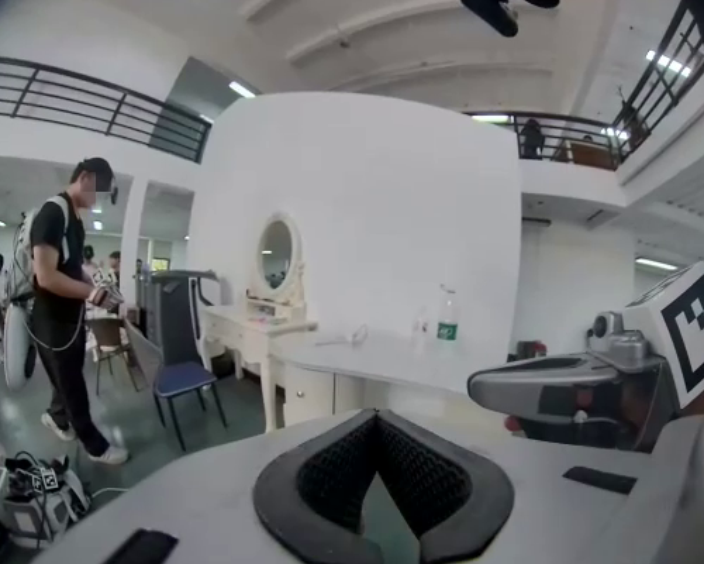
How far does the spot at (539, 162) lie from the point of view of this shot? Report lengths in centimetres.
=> 186.0 centimetres
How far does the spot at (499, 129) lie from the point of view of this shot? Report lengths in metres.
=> 0.894 metres
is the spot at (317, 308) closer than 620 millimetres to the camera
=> nope
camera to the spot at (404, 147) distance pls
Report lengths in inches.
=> 45.6 inches
